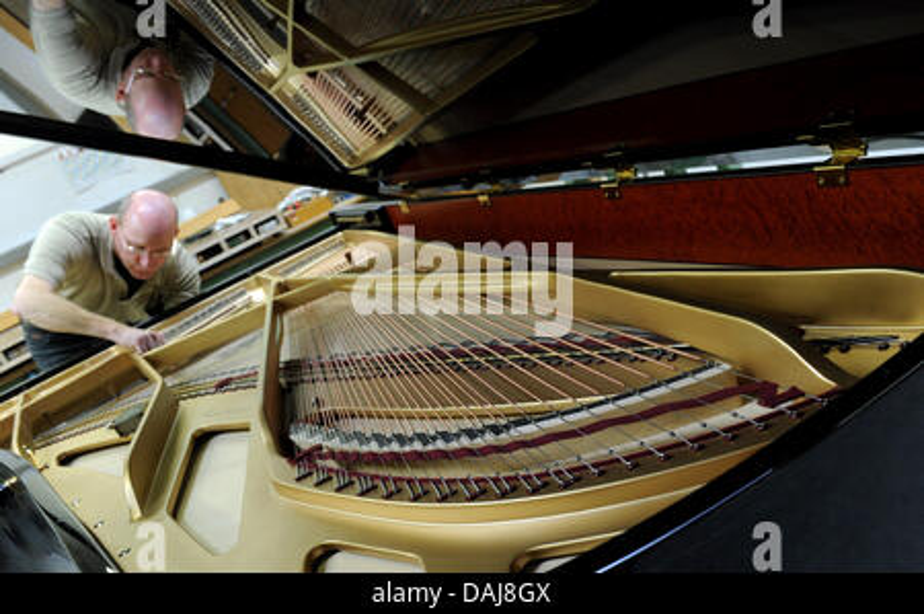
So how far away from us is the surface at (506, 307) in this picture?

About 1540 millimetres.

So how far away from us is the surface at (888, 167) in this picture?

About 1064 millimetres.

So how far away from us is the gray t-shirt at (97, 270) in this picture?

About 2505 millimetres.

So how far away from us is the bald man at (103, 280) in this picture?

About 2527 millimetres.

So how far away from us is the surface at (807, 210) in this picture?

About 1157 millimetres.

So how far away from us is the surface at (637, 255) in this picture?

About 1411 millimetres.

